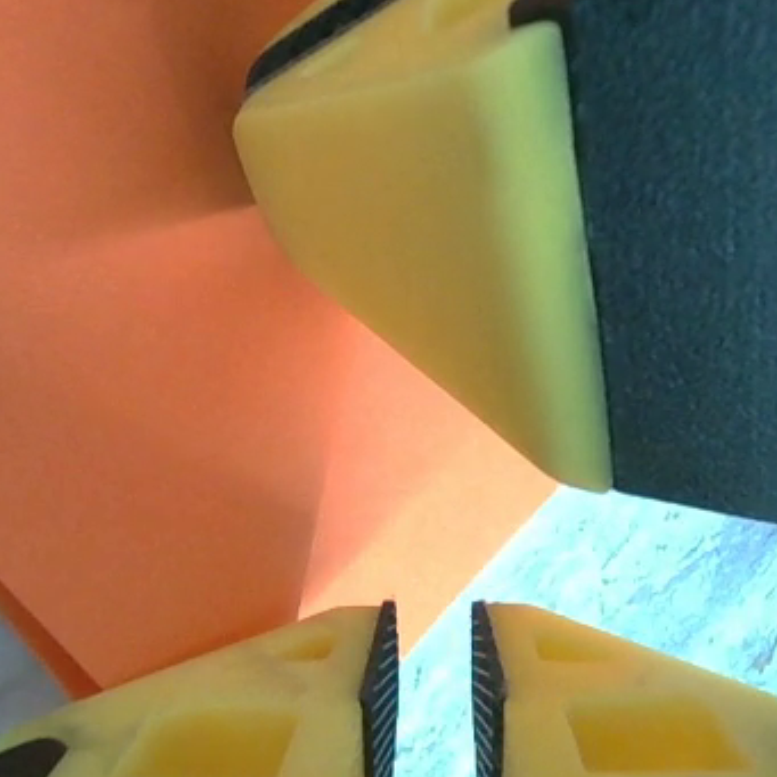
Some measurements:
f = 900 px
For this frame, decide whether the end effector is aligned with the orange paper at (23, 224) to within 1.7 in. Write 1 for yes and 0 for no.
0
